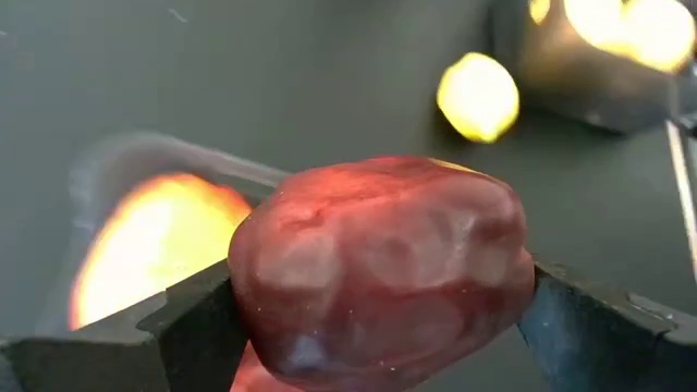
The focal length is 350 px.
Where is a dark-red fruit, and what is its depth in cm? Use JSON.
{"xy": [380, 267], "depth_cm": 6.5}
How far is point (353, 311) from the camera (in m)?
0.07
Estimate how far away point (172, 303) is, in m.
0.07
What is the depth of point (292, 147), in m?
0.24
